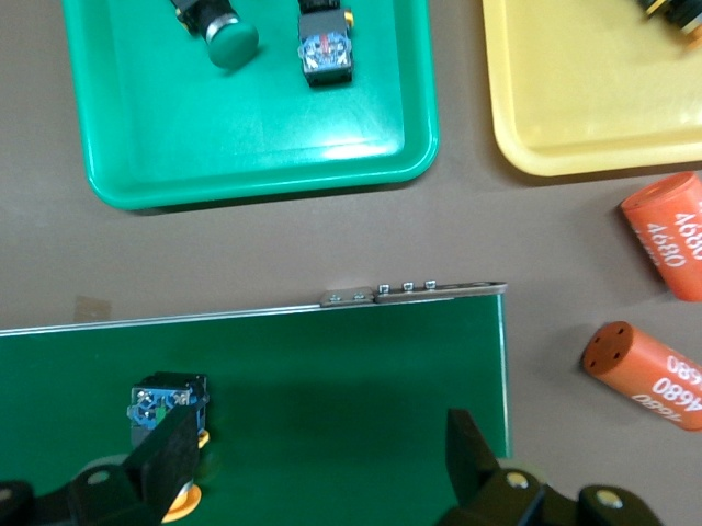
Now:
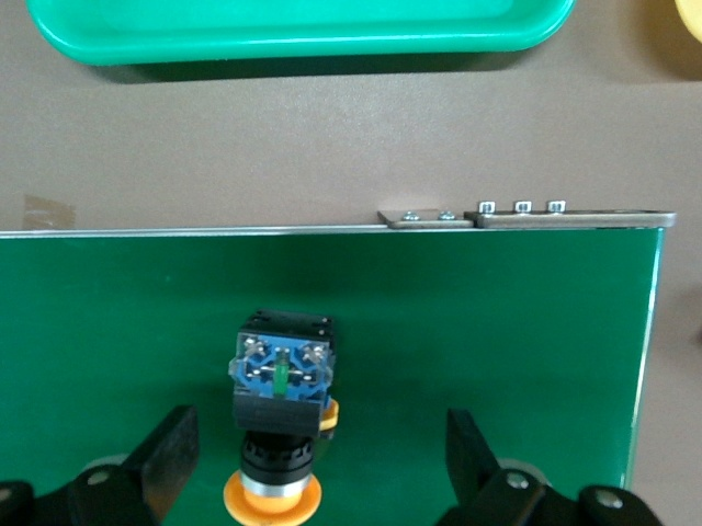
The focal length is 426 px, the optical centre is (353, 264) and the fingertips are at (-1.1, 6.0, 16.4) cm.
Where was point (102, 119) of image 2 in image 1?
[133, 243]
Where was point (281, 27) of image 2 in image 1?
[250, 175]
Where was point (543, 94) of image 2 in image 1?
[434, 203]
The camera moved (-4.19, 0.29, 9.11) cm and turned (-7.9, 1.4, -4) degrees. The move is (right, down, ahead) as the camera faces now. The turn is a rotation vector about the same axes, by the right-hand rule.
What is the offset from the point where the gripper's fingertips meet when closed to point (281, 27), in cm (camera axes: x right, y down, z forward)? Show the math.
Match in image 1: (250, 175)
Lens distortion: small
Without the rotation = (250, 175) rotated by (7.9, -1.4, 4) degrees = (243, 103)
Shift in y = 103 - 27 = 76 px
Pixels from centre = 103 - 264 = -161 px
Depth = (focal length × move down - pixels from centre × move ahead) / shift = (426 × 0.29 - (-161) × 9.11) / 76 = (123.54 - (-1466.71)) / 76 = 1590.25 / 76 = 20.9 cm
Right of the camera ≈ -3.6 cm
Down from the camera ≈ -11.8 cm
Offset = (right, down, depth) - fingertips = (-3.6, -11.8, 20.9) - (-1.1, 6.0, 16.4) = (-2.5, -17.8, 4.5) cm
Between the fingers? no
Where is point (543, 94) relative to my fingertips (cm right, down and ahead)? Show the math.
Match in image 1: (434, 203)
Lens distortion: small
Without the rotation = (434, 203) rotated by (7.9, -1.4, 4) degrees = (432, 148)
Shift in x = 432 - 543 = -111 px
Pixels from centre = 432 - 353 = 79 px
Depth = (focal length × move right - pixels from centre × move ahead) / shift = (426 × (-4.19) - 79 × 9.11) / (-111) = (-1784.94 - 719.69) / (-111) = -2504.63 / (-111) = 22.6 cm
Right of the camera = (x - centre x) × depth / focal length = (543 - 353) × 22.6 / 426 = 10.1 cm
Down from the camera = (y - centre y) × depth / focal length = (94 - 264) × 22.6 / 426 = -9.0 cm
Offset = (right, down, depth) - fingertips = (10.1, -9.0, 22.6) - (-1.1, 6.0, 16.4) = (11.2, -15.0, 6.2) cm
Between the fingers? no
